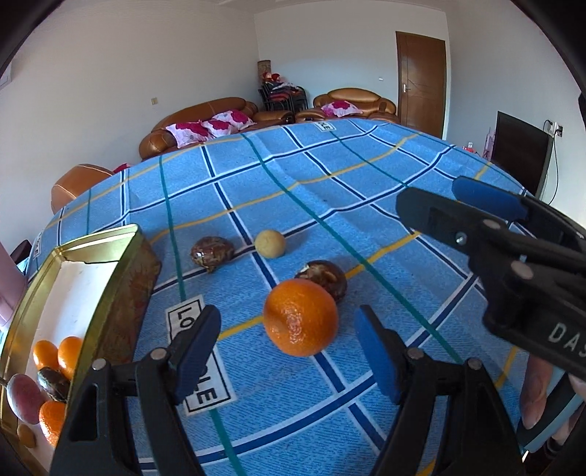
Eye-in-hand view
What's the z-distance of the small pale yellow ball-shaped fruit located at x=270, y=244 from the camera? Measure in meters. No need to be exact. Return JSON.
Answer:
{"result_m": 0.19}
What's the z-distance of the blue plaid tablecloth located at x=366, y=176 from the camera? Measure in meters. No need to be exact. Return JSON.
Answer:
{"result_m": 0.30}
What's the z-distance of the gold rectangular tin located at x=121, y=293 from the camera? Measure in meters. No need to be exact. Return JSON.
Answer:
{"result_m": 0.14}
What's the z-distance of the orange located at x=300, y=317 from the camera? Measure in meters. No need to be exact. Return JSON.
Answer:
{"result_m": 0.12}
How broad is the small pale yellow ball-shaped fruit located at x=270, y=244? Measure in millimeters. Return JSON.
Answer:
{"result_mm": 29}
